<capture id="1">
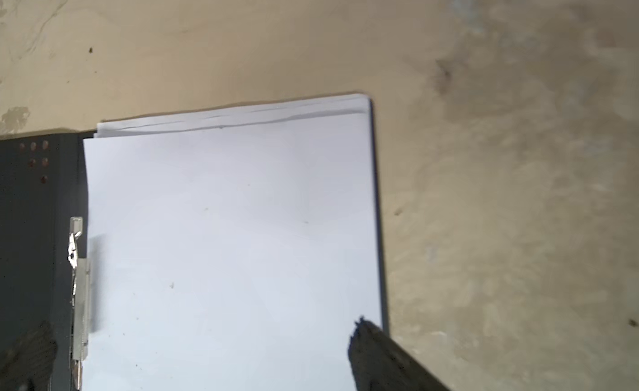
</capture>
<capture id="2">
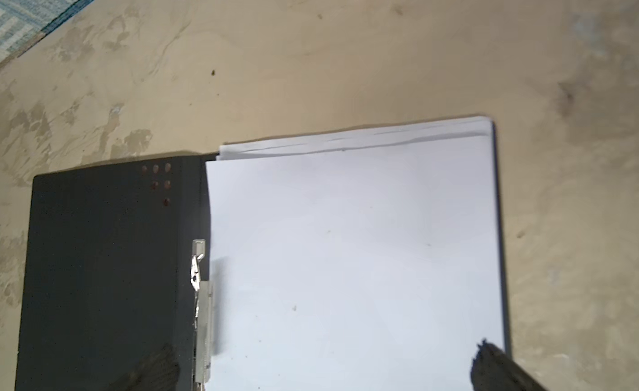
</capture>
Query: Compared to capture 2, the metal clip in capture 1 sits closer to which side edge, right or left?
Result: left
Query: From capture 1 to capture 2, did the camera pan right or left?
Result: left
